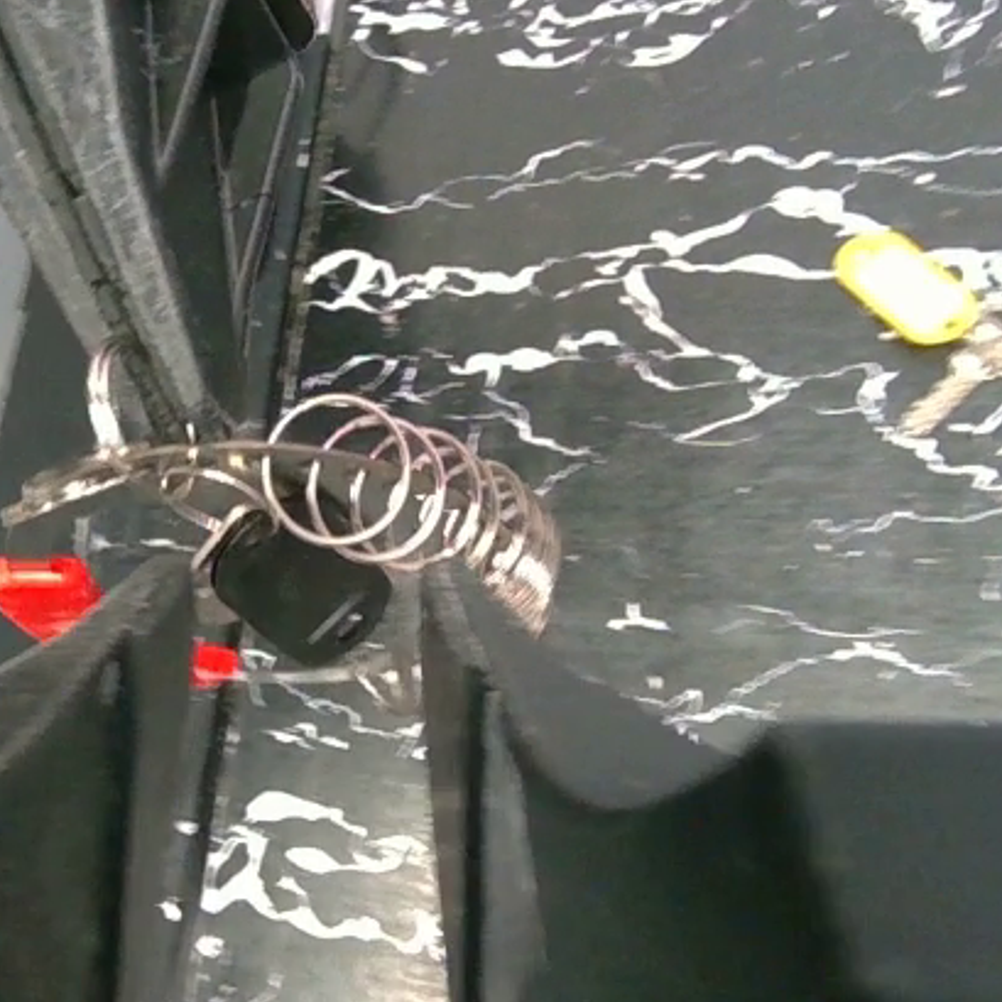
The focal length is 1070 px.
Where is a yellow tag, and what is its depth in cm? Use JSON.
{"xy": [892, 275], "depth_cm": 34.3}
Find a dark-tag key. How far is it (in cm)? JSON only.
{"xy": [307, 598], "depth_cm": 16.8}
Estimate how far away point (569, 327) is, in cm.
37.9
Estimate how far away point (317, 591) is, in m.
0.17
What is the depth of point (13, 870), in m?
0.07
